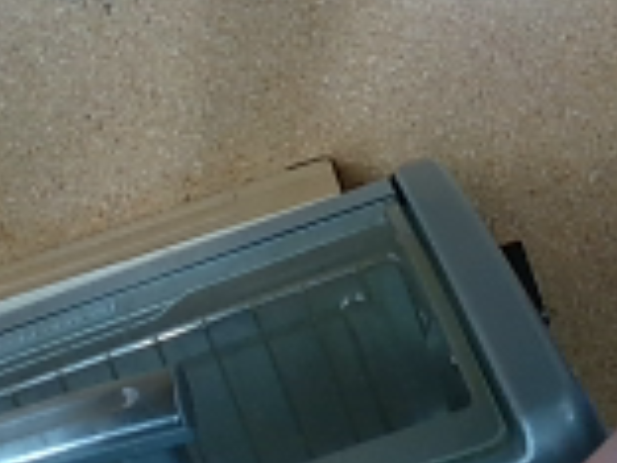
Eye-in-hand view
Can you tell how far the spot at (468, 211) is from the camera?
Answer:
About 0.410 m
Find the distance between the spot at (496, 373) and the spot at (488, 53).
Answer:
About 0.232 m
How far is the spot at (468, 211) away from the spot at (132, 160)?
Answer:
About 0.186 m
Which is nearer to us in this shot, the spot at (488, 53) or the spot at (88, 366)?
Answer:
The spot at (88, 366)
Would you say the spot at (132, 160) lies more than 0.33 m from where the camera is? (yes/no)
Answer:
Yes
the depth at the spot at (108, 112)?
Answer:
About 0.532 m
How far off is the spot at (33, 397) from whoever took this picture?
Answer:
About 0.439 m
